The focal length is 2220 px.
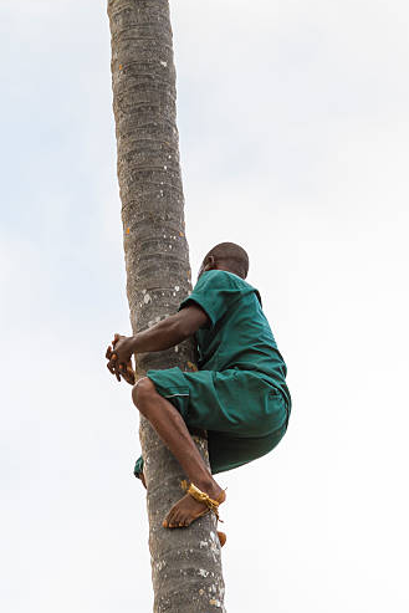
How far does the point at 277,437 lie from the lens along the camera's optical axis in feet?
32.8

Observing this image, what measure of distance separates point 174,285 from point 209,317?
31cm

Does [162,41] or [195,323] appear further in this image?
[162,41]

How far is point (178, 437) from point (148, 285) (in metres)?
1.07

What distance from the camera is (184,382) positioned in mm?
9067

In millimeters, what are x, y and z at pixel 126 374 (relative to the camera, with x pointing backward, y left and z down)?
(-9702, 342, 298)

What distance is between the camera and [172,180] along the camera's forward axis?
1039 cm

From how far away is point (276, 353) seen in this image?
392 inches

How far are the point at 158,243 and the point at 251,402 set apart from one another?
0.93 metres

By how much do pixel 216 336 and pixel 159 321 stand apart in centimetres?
53

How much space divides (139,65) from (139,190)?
0.90m

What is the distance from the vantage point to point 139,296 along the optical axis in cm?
975

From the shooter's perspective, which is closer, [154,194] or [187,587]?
[187,587]

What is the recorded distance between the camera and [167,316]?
9534 millimetres

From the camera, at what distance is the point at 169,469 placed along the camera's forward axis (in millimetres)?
8938

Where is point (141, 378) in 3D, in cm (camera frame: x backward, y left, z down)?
(-925, 26, 30)

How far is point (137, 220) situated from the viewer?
10.1 m

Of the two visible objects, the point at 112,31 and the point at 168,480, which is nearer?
the point at 168,480

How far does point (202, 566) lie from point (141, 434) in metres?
1.06

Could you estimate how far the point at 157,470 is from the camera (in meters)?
9.01

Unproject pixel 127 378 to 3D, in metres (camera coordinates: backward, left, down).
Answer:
(-9.74, 0.34, 0.32)
